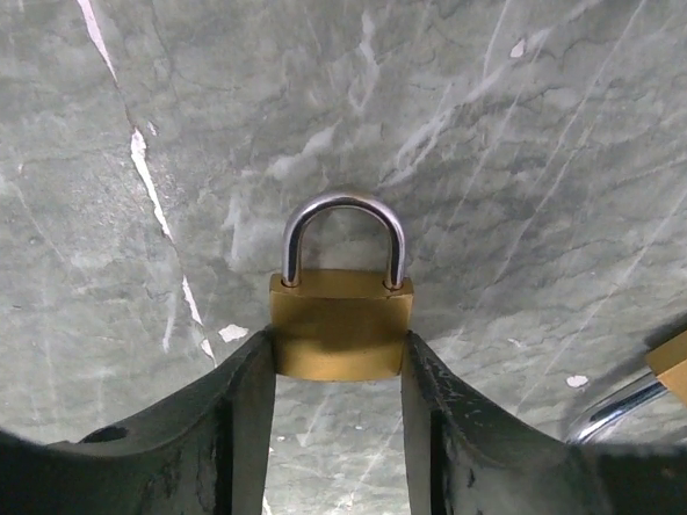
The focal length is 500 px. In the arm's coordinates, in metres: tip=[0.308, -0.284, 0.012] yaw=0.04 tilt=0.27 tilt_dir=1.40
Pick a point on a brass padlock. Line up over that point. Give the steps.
Brass padlock: pixel (340, 310)
Where the gripper would land: (341, 340)
Gap right in the picture ≈ 0.000 m
Gap up in the picture ≈ 0.019 m
Picture right, in the arm's axes = (cos(yaw), sin(yaw)) = (cos(0.04), sin(0.04)) = (0.999, 0.040)
Picture up, in the arm's axes = (-sin(yaw), cos(yaw)) = (-0.040, 0.999)
Move = gap right × picture right + gap up × picture up = 0.000 × (0.999, 0.040) + 0.019 × (-0.040, 0.999) = (-0.001, 0.019) m
Goal = tip + move = (0.308, -0.284) + (-0.001, 0.019) = (0.307, -0.265) m
Length of the move = √((-0.001)² + 0.019²) = 0.019 m
Lined up before moving (within 0.02 m)? 0.019 < 0.02, so yes
